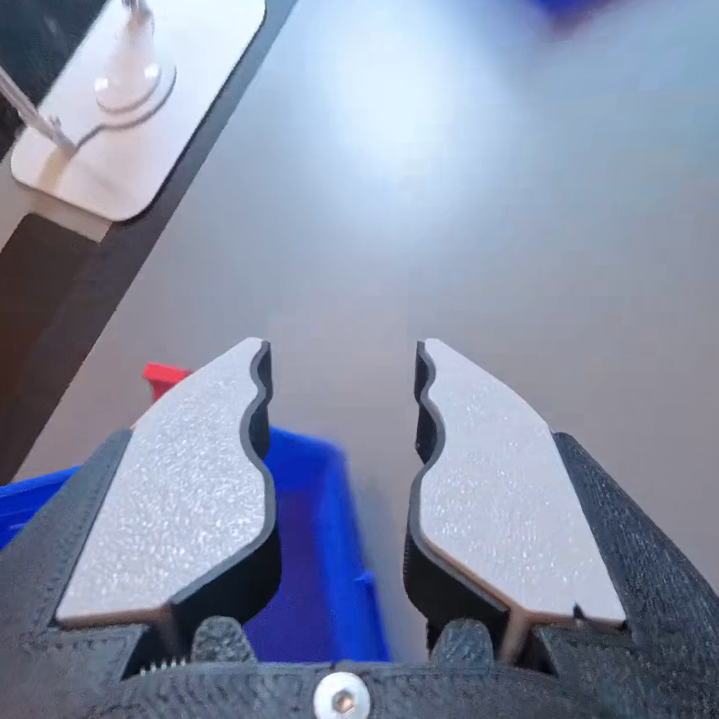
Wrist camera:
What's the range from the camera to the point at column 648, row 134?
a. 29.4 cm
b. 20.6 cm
a. 29.4 cm
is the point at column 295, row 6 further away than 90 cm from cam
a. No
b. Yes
a. No
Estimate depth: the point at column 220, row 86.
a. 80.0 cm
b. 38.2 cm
b. 38.2 cm
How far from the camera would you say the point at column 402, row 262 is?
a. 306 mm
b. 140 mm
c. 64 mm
a. 306 mm
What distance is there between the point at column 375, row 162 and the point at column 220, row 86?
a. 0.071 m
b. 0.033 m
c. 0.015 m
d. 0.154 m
d. 0.154 m
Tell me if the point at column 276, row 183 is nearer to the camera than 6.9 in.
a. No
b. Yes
a. No
